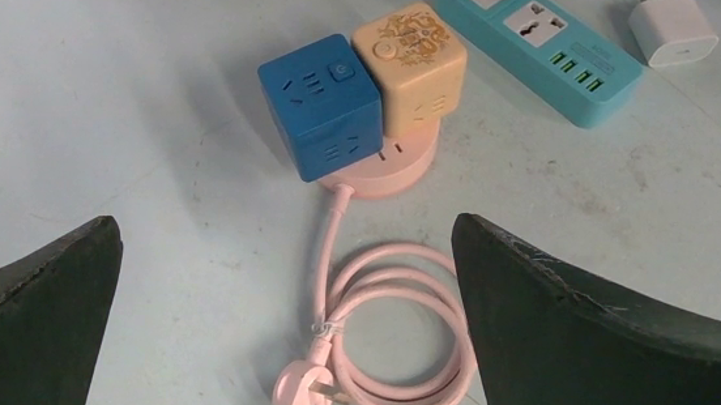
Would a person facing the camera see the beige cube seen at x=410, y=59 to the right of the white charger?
Yes.
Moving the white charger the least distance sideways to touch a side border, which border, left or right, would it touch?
Right.
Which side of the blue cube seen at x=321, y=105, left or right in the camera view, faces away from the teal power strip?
Left.
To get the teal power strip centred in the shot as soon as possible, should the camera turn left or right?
Right.
